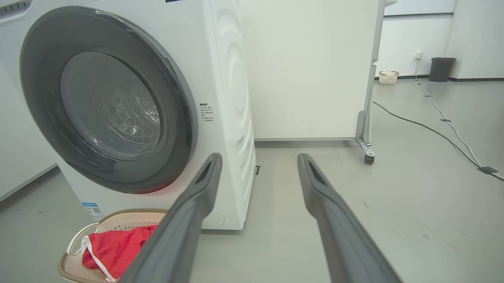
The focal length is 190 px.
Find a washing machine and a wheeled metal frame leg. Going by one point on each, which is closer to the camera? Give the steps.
Washing machine: pixel (128, 67), depth ≈ 40.7 cm
Wheeled metal frame leg: pixel (370, 155), depth ≈ 92.4 cm
Comparison: 40.7 < 92.4
Closer to the camera: washing machine
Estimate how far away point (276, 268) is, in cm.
53.5
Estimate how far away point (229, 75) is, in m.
0.51
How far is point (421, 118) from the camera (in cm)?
141.0
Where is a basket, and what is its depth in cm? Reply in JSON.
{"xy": [126, 219], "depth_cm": 60.0}
